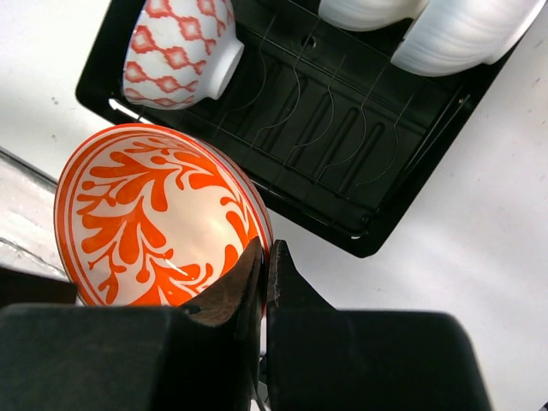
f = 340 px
Tell me the distance from the camera to point <14, 21>.
=> ~36.6 centimeters
Distance of point <242, 32> from the lens?
=> ~33.0 centimeters
quick check: point <506, 323> or point <220, 217> closer to cam?
=> Point <220, 217>
what is distance between point <416, 138> and point <242, 32>
=> ~20.2 centimeters
Which of the two, point <197, 205> or point <416, 138>, is further from the camera?
=> Point <416, 138>
